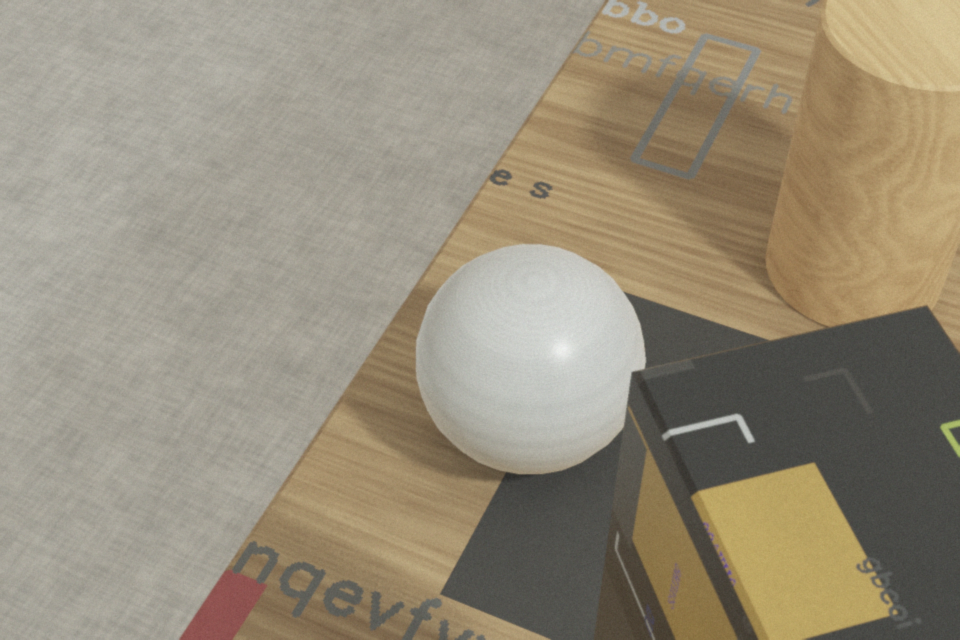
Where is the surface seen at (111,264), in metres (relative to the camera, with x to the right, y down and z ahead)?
(-0.368, -0.055, 1.457)

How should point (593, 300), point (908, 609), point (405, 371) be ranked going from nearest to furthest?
point (908, 609), point (593, 300), point (405, 371)

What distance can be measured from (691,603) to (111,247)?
1.359 meters

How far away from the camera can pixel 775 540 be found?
0.164 metres

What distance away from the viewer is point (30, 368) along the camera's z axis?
4.482 feet

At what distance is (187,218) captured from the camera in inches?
59.13

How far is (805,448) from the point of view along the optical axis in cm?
17.3

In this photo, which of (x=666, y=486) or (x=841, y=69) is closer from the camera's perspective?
(x=666, y=486)

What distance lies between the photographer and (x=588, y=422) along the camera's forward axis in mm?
341

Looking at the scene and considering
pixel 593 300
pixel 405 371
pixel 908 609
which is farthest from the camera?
pixel 405 371

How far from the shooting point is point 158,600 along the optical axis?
120.3 cm

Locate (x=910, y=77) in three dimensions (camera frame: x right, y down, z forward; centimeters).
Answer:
(10.1, -5.7, 34.3)

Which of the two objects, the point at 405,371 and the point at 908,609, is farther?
the point at 405,371

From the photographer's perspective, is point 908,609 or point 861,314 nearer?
point 908,609

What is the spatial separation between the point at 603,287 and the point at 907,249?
90 millimetres

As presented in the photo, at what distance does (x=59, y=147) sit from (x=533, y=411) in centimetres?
133.6

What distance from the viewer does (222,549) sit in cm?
123.7

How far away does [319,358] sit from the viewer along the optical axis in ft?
4.524

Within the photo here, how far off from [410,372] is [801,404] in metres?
0.226

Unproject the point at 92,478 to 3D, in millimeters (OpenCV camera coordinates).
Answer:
(-341, 139, 1284)

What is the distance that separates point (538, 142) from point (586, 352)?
0.138 meters

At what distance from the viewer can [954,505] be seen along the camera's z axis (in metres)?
0.168

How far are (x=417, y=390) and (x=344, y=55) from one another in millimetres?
1339
